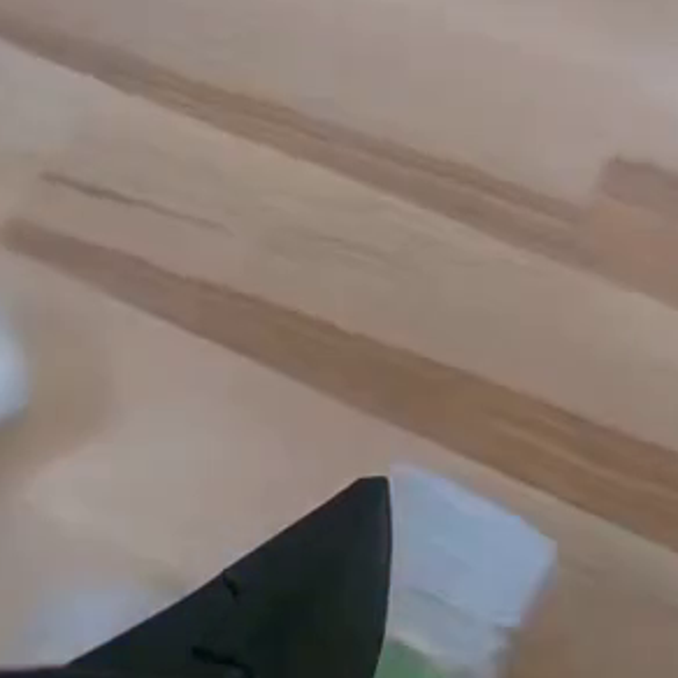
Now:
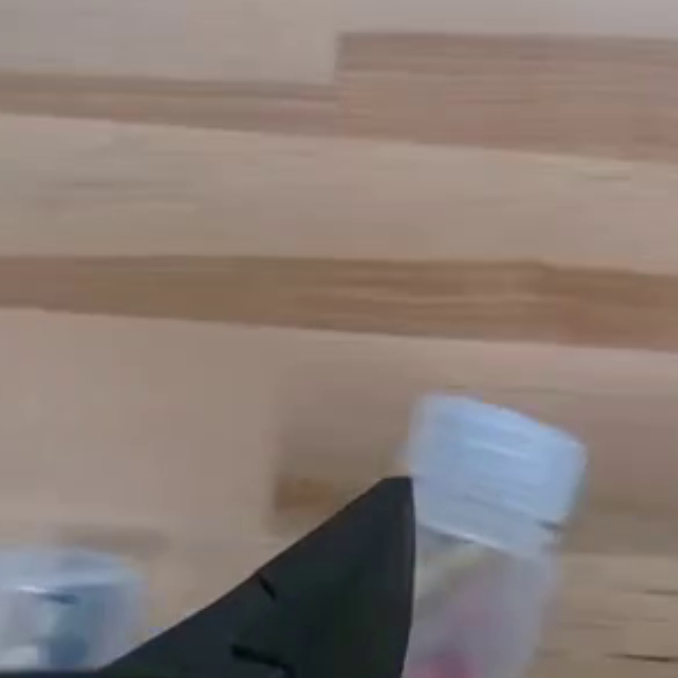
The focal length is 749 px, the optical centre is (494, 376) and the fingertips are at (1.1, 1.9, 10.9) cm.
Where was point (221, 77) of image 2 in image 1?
[476, 168]
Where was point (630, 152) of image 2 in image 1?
out of view
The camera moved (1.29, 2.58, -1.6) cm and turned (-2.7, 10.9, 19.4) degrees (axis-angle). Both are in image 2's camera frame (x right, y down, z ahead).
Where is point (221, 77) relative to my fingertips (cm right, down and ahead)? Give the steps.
Same point in image 1: (476, 168)
Lens distortion: small
Without the rotation = (476, 168) rotated by (2.7, -10.9, -19.4) degrees = (254, 166)
Disparity in y = 166 - 77 = 89 px
Pixels from centre = 166 - 376 = -210 px
Depth = (focal length * move down - pixels from centre * move ahead) / disparity = (749 * 2.58 - (-210) * (-1.6)) / 89 = (1932.42 - 336) / 89 = 1596.42 / 89 = 17.9 cm
Right of the camera = (x - centre x) * depth / focal length = (221 - 494) * 17.9 / 749 = -6.5 cm
Down from the camera = (y - centre y) * depth / focal length = (77 - 376) * 17.9 / 749 = -7.1 cm
Offset = (right, down, depth) - fingertips = (-6.5, -7.1, 17.9) - (1.1, 1.9, 10.9) = (-7.6, -9.0, 7.0) cm
Is that point where the fingertips would close? no
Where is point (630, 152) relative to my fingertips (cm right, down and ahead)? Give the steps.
Same point in image 1: out of view, so can't triangulate
Depth: about 17.8 cm
Right of the camera = (x - centre x) * depth / focal length = (630 - 494) * 17.8 / 749 = 3.2 cm
Down from the camera = (y - centre y) * depth / focal length = (152 - 376) * 17.8 / 749 = -5.3 cm
Offset = (right, down, depth) - fingertips = (3.2, -5.3, 17.8) - (1.1, 1.9, 10.9) = (2.1, -7.2, 6.9) cm
Is that point where the fingertips would close? no
